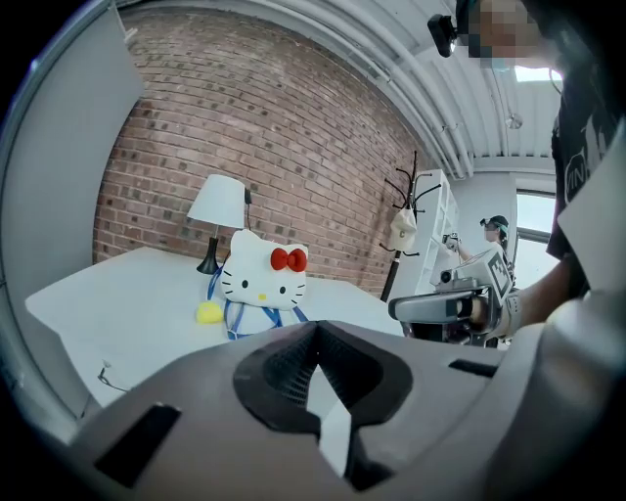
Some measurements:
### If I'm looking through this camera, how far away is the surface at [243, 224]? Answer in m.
0.538 m

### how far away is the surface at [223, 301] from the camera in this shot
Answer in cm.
36.5 cm

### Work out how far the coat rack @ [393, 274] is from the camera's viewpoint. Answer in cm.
92.5 cm

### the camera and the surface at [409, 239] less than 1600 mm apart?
yes

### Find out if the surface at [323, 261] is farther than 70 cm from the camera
yes

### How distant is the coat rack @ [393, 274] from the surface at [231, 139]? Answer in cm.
123.7 cm

